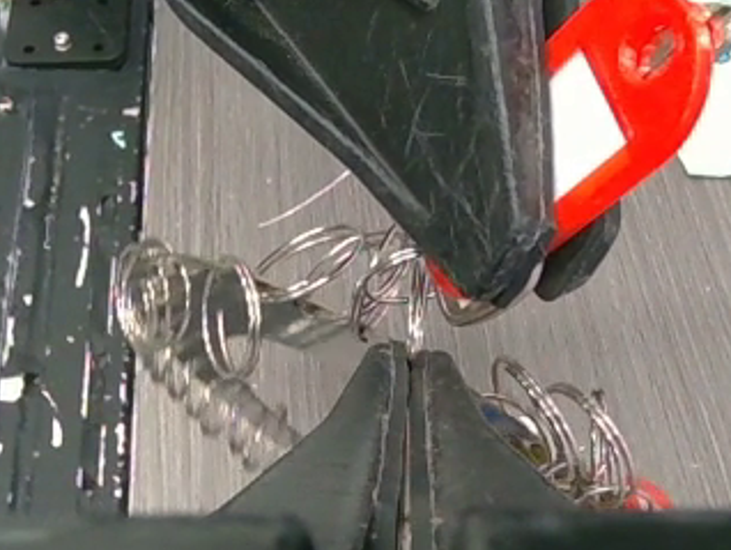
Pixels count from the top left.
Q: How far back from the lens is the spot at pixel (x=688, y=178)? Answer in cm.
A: 52.3 cm
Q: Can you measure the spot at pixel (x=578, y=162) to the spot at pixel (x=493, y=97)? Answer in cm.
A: 1.2 cm
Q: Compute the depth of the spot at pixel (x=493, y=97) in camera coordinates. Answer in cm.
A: 10.3 cm
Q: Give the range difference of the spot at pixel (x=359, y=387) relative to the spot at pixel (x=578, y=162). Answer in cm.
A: 2.1 cm
